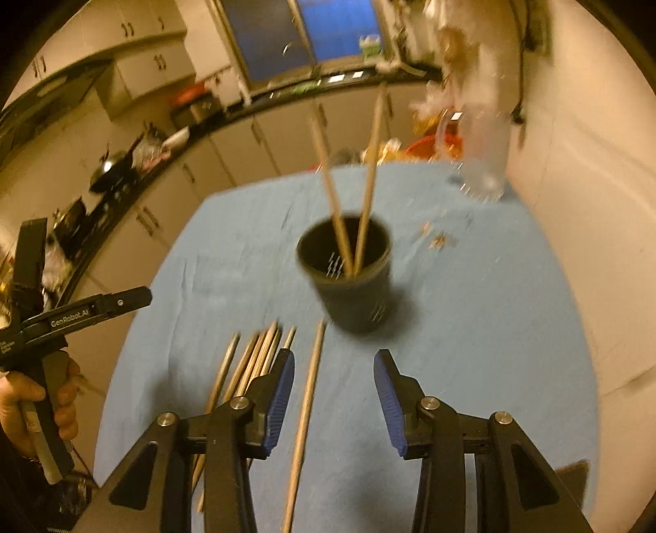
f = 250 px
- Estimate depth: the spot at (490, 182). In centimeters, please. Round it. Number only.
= 31
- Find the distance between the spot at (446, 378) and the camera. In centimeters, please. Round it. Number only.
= 21
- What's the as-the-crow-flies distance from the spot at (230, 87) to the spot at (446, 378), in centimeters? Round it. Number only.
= 219
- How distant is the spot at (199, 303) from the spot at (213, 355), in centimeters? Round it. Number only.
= 10
